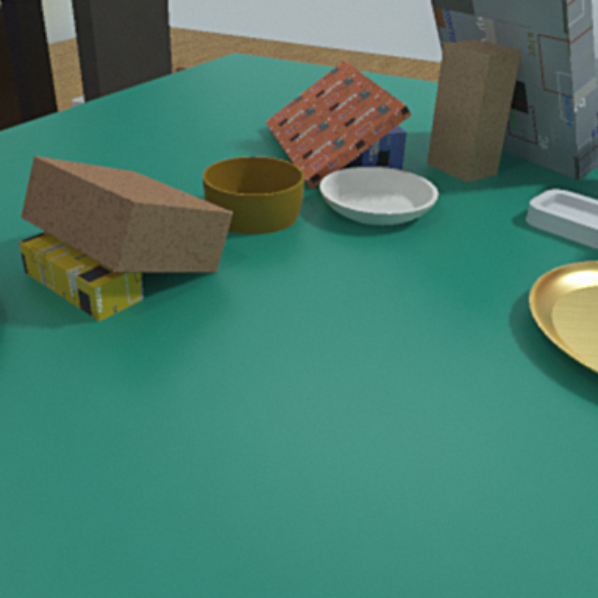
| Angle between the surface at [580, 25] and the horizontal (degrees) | 90 deg |
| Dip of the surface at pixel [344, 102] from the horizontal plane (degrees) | 36 deg |
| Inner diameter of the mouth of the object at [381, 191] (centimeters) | 9 cm |
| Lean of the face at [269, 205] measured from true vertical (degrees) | 2 deg |
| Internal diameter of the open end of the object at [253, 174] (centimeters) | 8 cm |
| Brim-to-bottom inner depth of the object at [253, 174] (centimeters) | 3 cm |
